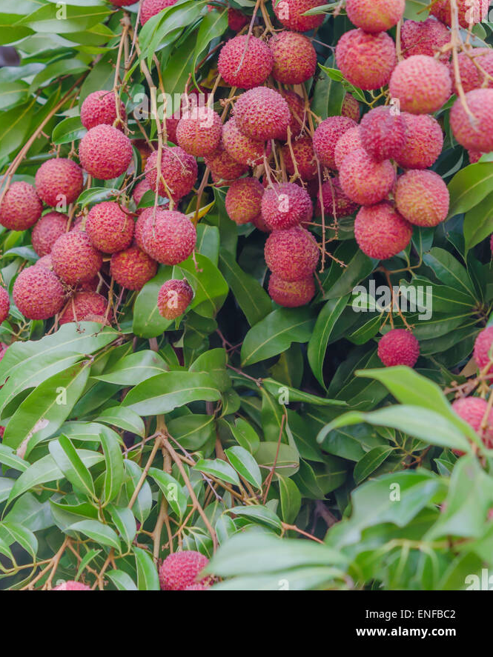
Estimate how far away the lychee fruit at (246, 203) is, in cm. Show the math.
Edges: (243, 177), (243, 224)
Real size ≈ 2.8 cm
Apparent size = 224 - 177 = 47 px
Focal length ≈ 3060 px
Distance from the camera = focal length × real size / apparent size = 3060 × 2.8 / 47 = 182.3 cm
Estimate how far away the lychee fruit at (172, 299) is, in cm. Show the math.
Edges: (173, 278), (173, 320)
Real size ≈ 2.5 cm
Apparent size = 320 - 278 = 42 px
Distance from the camera = focal length × real size / apparent size = 3060 × 2.5 / 42 = 182.1 cm
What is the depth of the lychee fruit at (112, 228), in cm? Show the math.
Edges: (109, 201), (109, 254)
Real size ≈ 3.2 cm
Apparent size = 254 - 201 = 53 px
Distance from the camera = focal length × real size / apparent size = 3060 × 3.2 / 53 = 184.8 cm
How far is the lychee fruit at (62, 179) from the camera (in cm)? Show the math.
Edges: (57, 157), (57, 206)
Real size ≈ 3.0 cm
Apparent size = 206 - 157 = 49 px
Distance from the camera = focal length × real size / apparent size = 3060 × 3.0 / 49 = 187.3 cm
